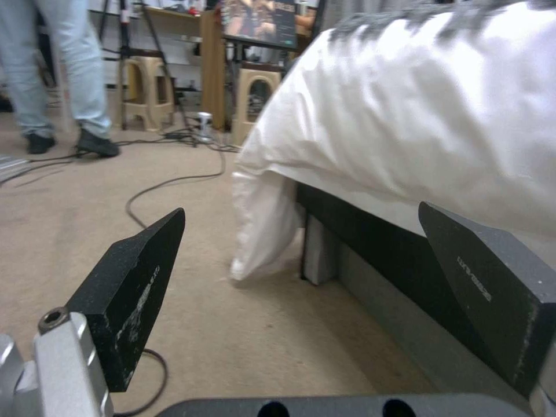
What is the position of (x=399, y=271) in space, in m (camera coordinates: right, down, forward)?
(0.226, 0.090, 0.523)

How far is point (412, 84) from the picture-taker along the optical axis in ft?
1.28

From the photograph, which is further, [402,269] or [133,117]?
[133,117]

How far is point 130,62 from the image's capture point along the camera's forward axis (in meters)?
2.10

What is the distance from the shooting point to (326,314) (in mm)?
734

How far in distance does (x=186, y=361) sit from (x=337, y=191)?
417mm

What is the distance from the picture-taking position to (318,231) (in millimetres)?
772

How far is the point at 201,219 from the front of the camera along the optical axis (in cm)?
112.0

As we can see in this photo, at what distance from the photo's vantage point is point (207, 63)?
2.44m

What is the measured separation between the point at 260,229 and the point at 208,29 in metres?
2.07

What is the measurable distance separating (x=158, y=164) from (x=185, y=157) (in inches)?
7.26

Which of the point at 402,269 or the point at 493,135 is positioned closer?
the point at 493,135

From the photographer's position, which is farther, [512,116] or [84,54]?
[84,54]

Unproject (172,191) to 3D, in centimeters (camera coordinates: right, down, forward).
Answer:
(-49.5, -5.8, 131.4)

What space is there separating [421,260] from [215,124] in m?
2.25

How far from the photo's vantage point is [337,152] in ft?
1.74

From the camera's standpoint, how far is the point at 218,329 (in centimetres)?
67.0

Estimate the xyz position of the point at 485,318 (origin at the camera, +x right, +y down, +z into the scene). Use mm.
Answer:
(72, 29, 98)

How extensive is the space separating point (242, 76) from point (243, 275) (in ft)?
4.83

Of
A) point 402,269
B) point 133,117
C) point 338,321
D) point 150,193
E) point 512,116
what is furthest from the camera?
point 133,117

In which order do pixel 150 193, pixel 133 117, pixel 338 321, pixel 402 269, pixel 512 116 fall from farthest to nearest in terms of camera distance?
pixel 133 117
pixel 150 193
pixel 338 321
pixel 402 269
pixel 512 116

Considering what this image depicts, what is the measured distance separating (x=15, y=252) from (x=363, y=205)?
1019 mm

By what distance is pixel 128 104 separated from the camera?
7.091 feet
